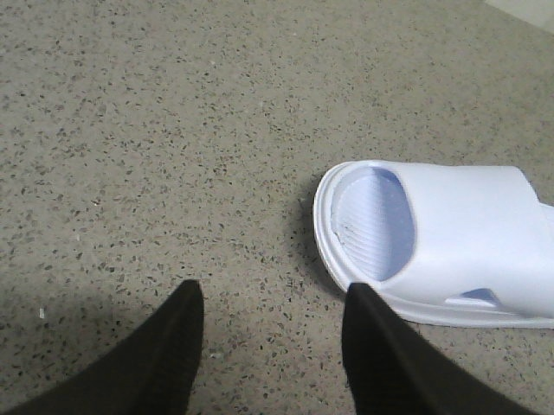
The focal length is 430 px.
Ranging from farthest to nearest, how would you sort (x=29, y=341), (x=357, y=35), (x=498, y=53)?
(x=498, y=53)
(x=357, y=35)
(x=29, y=341)

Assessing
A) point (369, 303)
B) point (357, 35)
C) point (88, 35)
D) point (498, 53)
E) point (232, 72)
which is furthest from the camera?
point (498, 53)

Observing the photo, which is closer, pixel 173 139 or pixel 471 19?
pixel 173 139

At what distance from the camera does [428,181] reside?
0.241 m

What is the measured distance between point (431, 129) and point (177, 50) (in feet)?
0.658

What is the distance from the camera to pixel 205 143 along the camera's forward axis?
0.827ft

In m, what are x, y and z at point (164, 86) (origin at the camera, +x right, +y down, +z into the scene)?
(-0.070, -0.064, 0.263)

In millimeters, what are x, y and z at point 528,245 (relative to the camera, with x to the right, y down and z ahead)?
(131, 29, 226)

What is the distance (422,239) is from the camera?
21.7 centimetres

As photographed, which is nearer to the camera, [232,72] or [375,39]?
[232,72]

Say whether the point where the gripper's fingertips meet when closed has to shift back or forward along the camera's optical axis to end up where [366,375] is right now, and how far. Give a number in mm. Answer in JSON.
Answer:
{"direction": "back", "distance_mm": 21}

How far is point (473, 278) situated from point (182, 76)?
206 mm

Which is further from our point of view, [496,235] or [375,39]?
[375,39]

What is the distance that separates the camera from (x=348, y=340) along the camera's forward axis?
10.9 centimetres

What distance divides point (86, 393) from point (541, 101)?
0.477 metres

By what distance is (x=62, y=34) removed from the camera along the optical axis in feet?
0.839

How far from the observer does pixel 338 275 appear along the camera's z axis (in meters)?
0.210

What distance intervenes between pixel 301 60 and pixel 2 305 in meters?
0.246

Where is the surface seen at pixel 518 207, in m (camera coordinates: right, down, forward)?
(0.134, 0.010, 0.241)

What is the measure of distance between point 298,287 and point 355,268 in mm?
35

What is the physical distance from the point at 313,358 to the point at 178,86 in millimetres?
177

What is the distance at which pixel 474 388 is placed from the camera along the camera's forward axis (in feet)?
0.230

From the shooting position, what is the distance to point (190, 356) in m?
0.096

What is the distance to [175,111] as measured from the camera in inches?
10.08

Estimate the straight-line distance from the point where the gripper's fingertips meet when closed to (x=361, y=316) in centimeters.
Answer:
2.7

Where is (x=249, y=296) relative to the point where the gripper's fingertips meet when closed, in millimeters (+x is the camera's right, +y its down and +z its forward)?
(-14, 20, 97)

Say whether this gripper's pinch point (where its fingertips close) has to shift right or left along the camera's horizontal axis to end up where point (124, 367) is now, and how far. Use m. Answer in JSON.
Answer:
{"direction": "left", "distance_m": 0.025}
